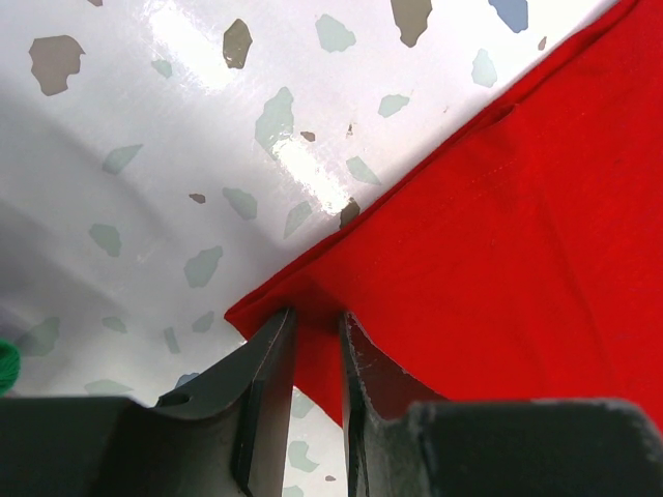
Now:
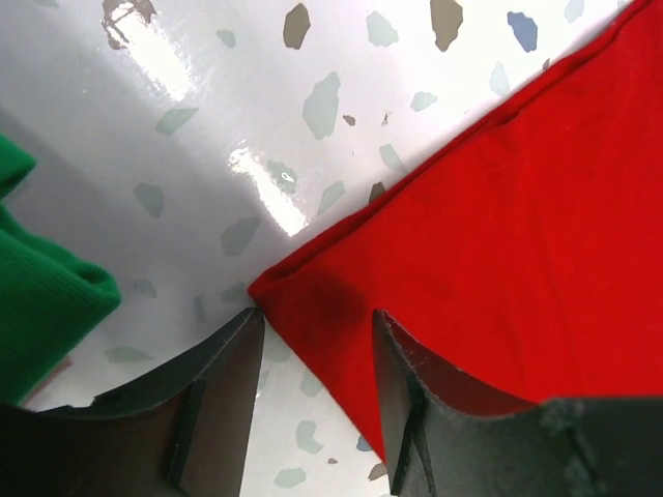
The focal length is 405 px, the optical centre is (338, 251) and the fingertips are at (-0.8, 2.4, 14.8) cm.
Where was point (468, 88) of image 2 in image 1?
[447, 83]
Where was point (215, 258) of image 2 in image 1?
[182, 290]
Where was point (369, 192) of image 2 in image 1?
[340, 210]
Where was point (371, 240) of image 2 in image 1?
[348, 260]
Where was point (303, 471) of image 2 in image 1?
[300, 489]
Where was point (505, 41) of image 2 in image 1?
[487, 24]
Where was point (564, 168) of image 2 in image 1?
[580, 159]
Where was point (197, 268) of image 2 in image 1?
[164, 302]
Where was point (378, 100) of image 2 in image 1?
[339, 111]
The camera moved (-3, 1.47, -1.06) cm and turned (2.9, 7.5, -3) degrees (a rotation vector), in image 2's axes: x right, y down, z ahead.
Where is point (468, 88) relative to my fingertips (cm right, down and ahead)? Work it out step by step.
Same point in image 1: (447, 83)
Lens distortion: small
Corrected for the turn = (447, 83) rotated by (-2.9, -7.5, 3) degrees = (398, 115)
Parallax in x = 398 - 468 = -70 px
Pixels from centre = 398 - 338 = 60 px
Depth = (focal length * move right - pixels from centre * move ahead) / parallax = (405 * (-3) - 60 * (-1.06)) / (-70) = (-1215 - (-63.6)) / (-70) = -1151.4 / (-70) = 16.4 cm
Right of the camera = (x - centre x) * depth / focal length = (468 - 338) * 16.4 / 405 = 5.3 cm
Down from the camera = (y - centre y) * depth / focal length = (88 - 251) * 16.4 / 405 = -6.6 cm
From the fingertips = (right, down, depth) - fingertips = (5.3, -6.6, 16.4) - (-0.8, 2.4, 14.8) = (6.1, -9.0, 1.6) cm
If I closed now, would that point be between the fingertips? no
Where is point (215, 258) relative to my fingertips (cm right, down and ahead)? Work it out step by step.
Same point in image 1: (182, 290)
Lens distortion: small
Corrected for the turn = (182, 290) rotated by (-2.9, -7.5, 3) degrees = (114, 304)
Parallax in x = 114 - 215 = -101 px
Pixels from centre = 114 - 338 = -224 px
Depth = (focal length * move right - pixels from centre * move ahead) / parallax = (405 * (-3) - (-224) * (-1.06)) / (-101) = (-1215 - 237.44) / (-101) = -1452.44 / (-101) = 14.4 cm
Right of the camera = (x - centre x) * depth / focal length = (215 - 338) * 14.4 / 405 = -4.4 cm
Down from the camera = (y - centre y) * depth / focal length = (258 - 251) * 14.4 / 405 = 0.2 cm
From the fingertips = (right, down, depth) - fingertips = (-4.4, 0.2, 14.4) - (-0.8, 2.4, 14.8) = (-3.6, -2.2, -0.4) cm
If I closed now, would that point be between the fingertips? maybe
